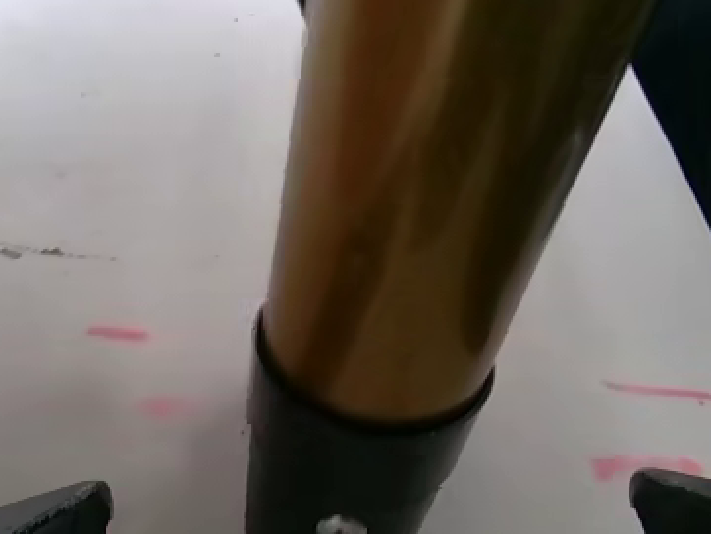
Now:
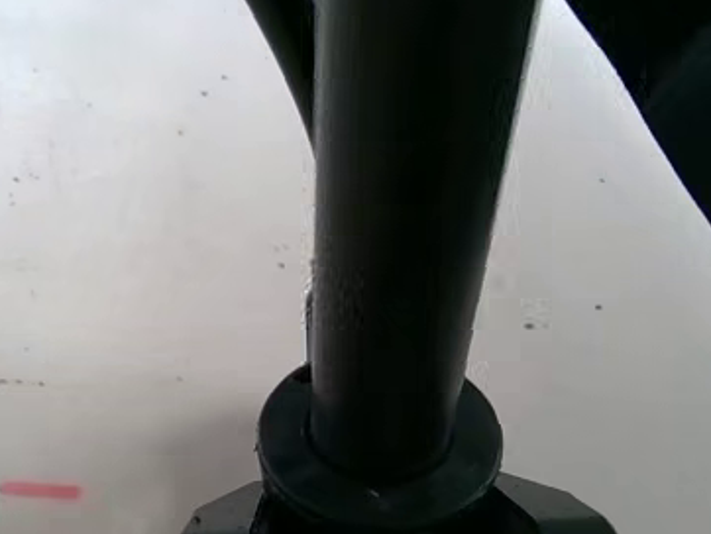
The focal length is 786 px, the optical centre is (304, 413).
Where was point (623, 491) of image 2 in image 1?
[564, 344]
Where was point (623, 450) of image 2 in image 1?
[568, 315]
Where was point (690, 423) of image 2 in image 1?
[624, 297]
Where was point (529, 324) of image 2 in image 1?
hidden
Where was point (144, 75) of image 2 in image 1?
[182, 2]
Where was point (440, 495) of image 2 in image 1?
moved
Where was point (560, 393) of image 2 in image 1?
hidden
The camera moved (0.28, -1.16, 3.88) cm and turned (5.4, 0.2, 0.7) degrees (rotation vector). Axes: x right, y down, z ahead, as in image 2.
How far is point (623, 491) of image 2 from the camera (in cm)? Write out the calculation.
Match in image 1: (564, 344)
Lens distortion: small
Without the rotation = (564, 344) rotated by (-5.4, -0.2, -0.7) degrees = (560, 415)
Disparity in y = 415 - 491 = -76 px
Pixels from centre = 415 - 413 = 2 px
Depth = (focal length * move down - pixels from centre * move ahead) / disparity = (786 * (-1.16) - 2 * 3.88) / (-76) = (-911.76 - 7.76) / (-76) = -919.52 / (-76) = 12.1 cm
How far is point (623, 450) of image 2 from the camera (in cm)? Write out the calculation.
Match in image 1: (568, 315)
Lens distortion: small
Without the rotation = (568, 315) rotated by (-5.4, -0.2, -0.7) degrees = (562, 386)
Disparity in y = 386 - 450 = -64 px
Pixels from centre = 386 - 413 = -27 px
Depth = (focal length * move down - pixels from centre * move ahead) / disparity = (786 * (-1.16) - (-27) * 3.88) / (-64) = (-911.76 - (-104.76)) / (-64) = -807 / (-64) = 12.6 cm
